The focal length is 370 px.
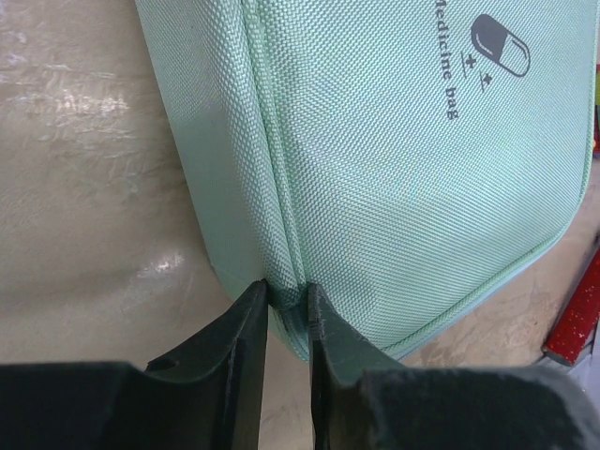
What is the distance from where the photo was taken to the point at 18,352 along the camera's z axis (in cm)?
16.3

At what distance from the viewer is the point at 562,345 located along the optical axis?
1.679 ft

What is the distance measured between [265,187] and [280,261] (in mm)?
27

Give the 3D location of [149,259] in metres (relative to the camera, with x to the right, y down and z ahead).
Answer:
(-0.081, 0.016, 0.188)

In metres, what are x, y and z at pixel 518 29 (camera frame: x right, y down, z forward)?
(0.106, -0.099, 0.180)

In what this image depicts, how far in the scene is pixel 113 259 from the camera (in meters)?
0.178

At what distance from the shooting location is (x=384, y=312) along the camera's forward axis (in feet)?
0.528

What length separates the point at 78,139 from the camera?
0.160 metres

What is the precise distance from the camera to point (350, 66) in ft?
0.431

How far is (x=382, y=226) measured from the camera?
0.148m

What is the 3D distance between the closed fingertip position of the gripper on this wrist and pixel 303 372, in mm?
142

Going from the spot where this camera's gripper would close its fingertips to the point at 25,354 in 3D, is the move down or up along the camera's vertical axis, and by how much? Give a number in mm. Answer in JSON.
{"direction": "down", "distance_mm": 34}

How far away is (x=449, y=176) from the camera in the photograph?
163 millimetres

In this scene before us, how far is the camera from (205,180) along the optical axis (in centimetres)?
15.2

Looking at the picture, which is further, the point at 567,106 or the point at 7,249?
the point at 567,106

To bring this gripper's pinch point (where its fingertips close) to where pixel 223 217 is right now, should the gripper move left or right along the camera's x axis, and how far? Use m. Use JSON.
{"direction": "left", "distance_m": 0.026}

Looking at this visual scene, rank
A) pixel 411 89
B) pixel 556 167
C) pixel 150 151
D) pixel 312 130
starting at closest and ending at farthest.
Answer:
pixel 312 130 < pixel 411 89 < pixel 150 151 < pixel 556 167

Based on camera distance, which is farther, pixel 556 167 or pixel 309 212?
pixel 556 167

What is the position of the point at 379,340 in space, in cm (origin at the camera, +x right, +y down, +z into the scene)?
(3.3, 5.1, 16.3)

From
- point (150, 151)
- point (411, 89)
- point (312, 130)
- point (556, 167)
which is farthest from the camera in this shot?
point (556, 167)

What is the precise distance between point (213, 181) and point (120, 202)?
6.0 centimetres

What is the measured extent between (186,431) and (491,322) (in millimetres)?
440

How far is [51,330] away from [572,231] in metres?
0.596

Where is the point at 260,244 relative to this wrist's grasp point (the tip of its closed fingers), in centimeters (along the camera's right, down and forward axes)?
(-0.8, -1.9, -1.8)

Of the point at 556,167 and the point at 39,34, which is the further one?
the point at 556,167

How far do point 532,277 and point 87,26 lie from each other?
0.509 metres

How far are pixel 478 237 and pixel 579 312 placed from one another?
0.490 metres
